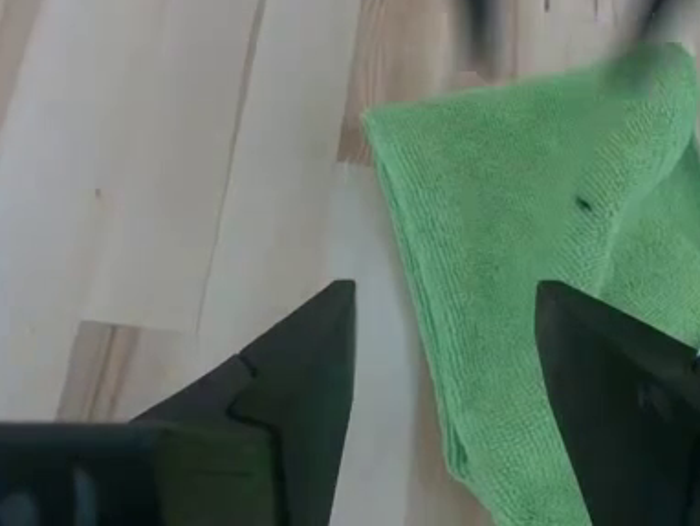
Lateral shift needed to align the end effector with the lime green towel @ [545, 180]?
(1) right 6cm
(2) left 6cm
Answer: 1
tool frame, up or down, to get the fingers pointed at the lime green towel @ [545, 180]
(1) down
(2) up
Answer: 1
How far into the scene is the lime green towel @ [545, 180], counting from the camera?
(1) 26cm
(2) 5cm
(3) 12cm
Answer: 1
